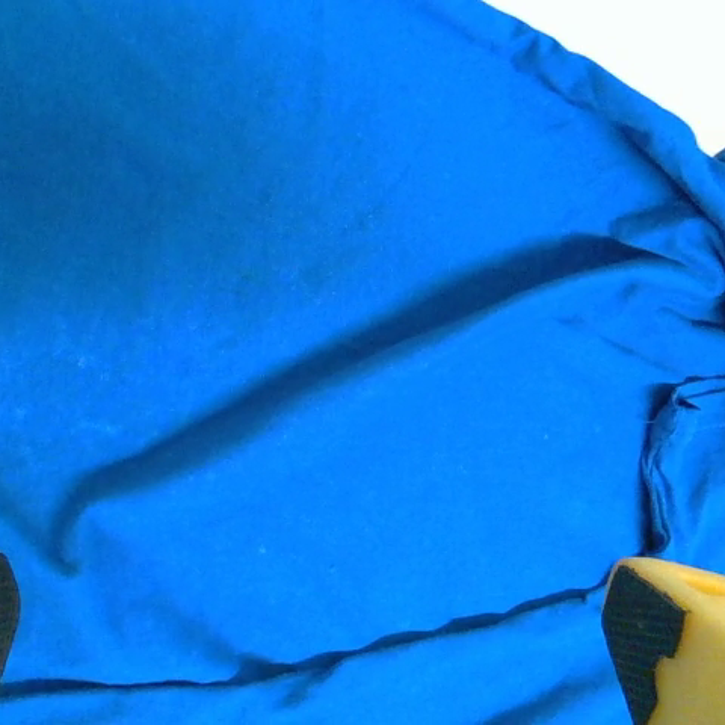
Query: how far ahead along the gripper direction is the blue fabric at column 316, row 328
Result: 13.4 cm.
